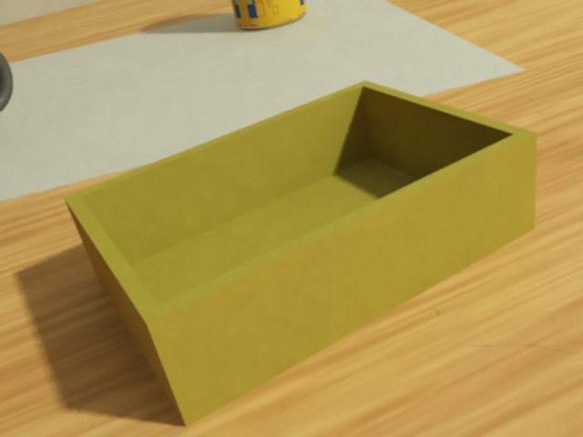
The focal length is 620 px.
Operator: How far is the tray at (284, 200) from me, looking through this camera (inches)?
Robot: about 11.7 in
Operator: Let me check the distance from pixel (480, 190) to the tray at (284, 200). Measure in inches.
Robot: about 4.1 in
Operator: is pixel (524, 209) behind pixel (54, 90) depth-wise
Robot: no
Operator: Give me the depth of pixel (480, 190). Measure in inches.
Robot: about 8.7 in
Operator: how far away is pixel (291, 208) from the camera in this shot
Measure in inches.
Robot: about 11.4 in
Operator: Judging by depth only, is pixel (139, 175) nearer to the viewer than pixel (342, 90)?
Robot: yes
